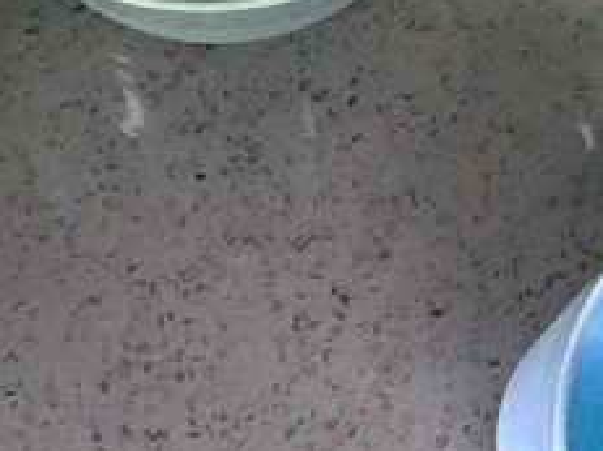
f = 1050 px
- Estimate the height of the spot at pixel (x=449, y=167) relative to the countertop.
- 0.000m
